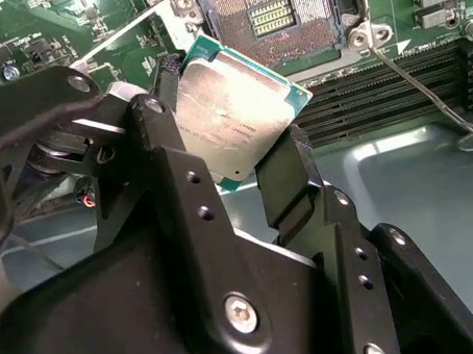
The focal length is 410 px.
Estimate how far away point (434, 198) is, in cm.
19.8
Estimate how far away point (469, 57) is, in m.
0.190
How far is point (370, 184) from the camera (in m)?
0.218
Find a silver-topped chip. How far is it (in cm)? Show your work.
Location: (231, 120)
Edges: (180, 68), (273, 144)
Span in the image = sqrt((273 - 180)**2 + (144 - 68)**2) = 120 px
Actual span ~ 4.5 cm
Depth = focal length * actual span / span in the image = 410 * 4.5 / 120 = 15.4 cm
